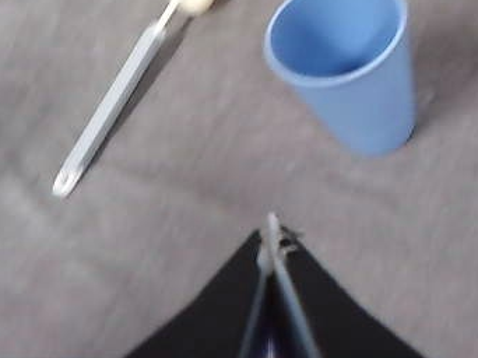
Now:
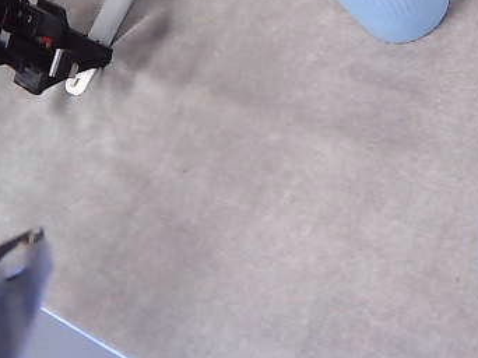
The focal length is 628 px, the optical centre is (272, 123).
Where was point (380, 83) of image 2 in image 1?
[354, 192]
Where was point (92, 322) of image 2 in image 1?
out of view
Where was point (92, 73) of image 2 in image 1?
[81, 174]
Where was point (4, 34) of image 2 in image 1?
moved
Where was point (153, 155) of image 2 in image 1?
[135, 255]
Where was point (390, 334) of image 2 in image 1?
out of view
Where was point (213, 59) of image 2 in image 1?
[199, 166]
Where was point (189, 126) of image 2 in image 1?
[173, 228]
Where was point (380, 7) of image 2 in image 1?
[356, 122]
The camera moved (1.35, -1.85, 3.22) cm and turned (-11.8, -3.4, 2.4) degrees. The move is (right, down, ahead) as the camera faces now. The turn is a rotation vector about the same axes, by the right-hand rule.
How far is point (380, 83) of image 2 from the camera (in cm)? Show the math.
In image 1: (354, 192)
Lens distortion: small
With the camera's turn undone = (354, 192) rotated by (11.8, 3.4, -2.4) degrees = (392, 58)
Shift in y = 58 - 83 = -25 px
Pixels from centre = 58 - 123 = -65 px
Depth = (focal length * move down - pixels from centre * move ahead) / shift = (628 * (-1.85) - (-65) * 3.22) / (-25) = (-1161.8 - (-209.3)) / (-25) = -952.5 / (-25) = 38.1 cm
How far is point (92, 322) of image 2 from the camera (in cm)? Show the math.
In image 1: out of view, so can't triangulate
Estimated depth ≈ 40.6 cm
